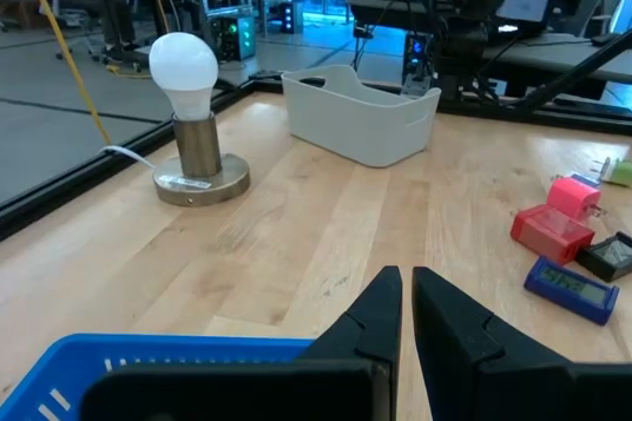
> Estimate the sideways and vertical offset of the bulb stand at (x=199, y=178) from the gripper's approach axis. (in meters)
It's 0.189 m to the left and 0.047 m down.
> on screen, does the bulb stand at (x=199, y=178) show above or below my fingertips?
The bulb stand at (x=199, y=178) appears above the fingertips in the 2D image.
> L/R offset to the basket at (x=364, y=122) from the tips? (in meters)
Roughly 0.018 m to the left.
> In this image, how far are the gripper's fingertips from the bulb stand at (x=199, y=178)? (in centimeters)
Estimated at 34.9 cm.
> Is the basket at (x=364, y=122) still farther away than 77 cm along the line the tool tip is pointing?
No
